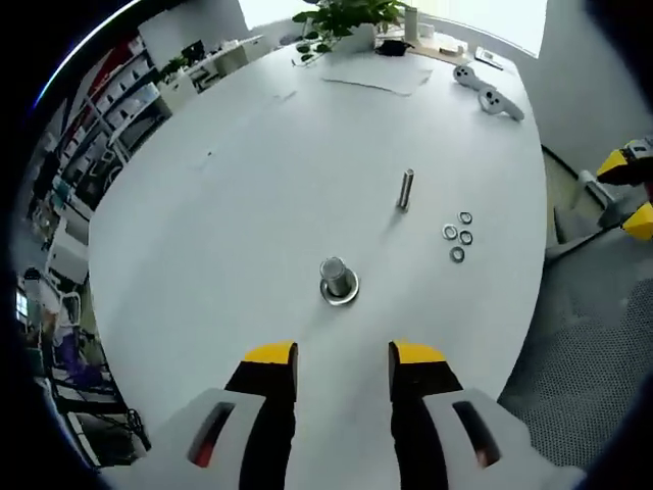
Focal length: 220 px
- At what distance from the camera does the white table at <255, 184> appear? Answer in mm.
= 293
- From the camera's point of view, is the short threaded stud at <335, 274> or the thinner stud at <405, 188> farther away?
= thinner stud
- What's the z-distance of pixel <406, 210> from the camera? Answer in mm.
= 245
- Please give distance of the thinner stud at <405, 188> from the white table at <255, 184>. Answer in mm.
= 212
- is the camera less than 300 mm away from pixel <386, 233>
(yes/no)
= Yes.
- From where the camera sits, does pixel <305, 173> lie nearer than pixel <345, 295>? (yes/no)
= No.
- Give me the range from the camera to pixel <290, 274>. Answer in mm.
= 229
